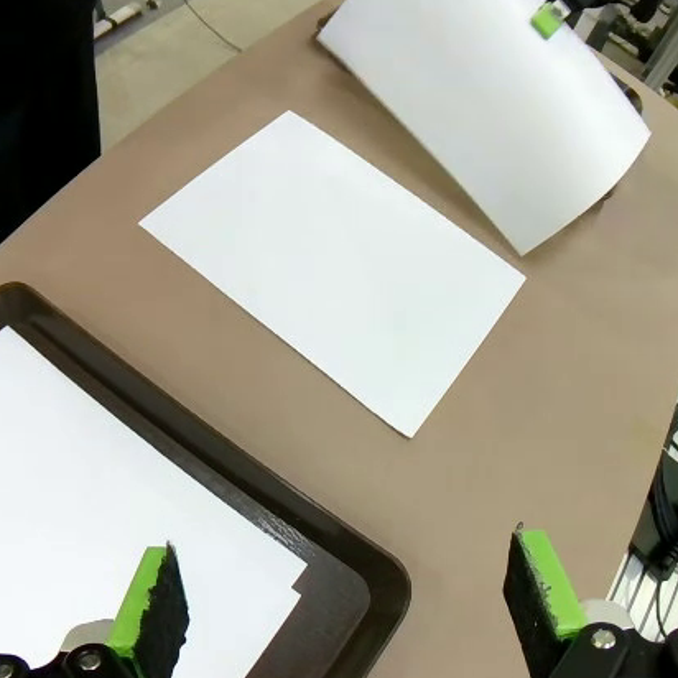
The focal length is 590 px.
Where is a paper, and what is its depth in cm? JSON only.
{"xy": [377, 290], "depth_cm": 51.0}
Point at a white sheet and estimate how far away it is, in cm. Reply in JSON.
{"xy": [2, 534], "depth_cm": 37.5}
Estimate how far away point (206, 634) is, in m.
0.380
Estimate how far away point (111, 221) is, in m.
0.486
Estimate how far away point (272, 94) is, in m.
0.579
